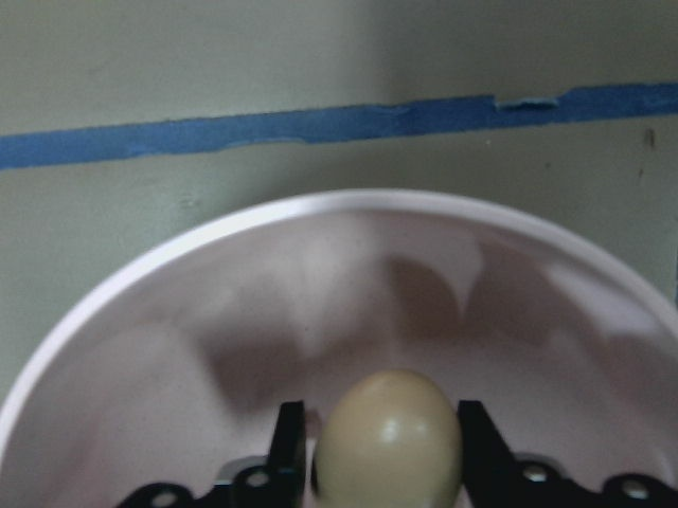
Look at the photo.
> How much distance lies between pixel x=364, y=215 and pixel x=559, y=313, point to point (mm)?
Going straight from pixel x=364, y=215 to pixel x=559, y=313 covers 69 millimeters.
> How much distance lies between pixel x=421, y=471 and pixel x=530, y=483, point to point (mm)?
Going straight from pixel x=421, y=471 to pixel x=530, y=483 covers 28 millimeters.
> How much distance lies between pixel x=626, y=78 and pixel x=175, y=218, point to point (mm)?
Going straight from pixel x=626, y=78 to pixel x=175, y=218 covers 140 millimeters.
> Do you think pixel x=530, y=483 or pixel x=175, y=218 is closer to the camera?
Between pixel x=530, y=483 and pixel x=175, y=218, the one that comes first in depth is pixel x=530, y=483.
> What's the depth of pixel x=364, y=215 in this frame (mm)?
Looking through the camera, pixel x=364, y=215 is about 147 millimeters away.
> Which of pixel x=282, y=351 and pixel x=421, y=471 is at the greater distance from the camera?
Between pixel x=282, y=351 and pixel x=421, y=471, the one lying at greater depth is pixel x=282, y=351.
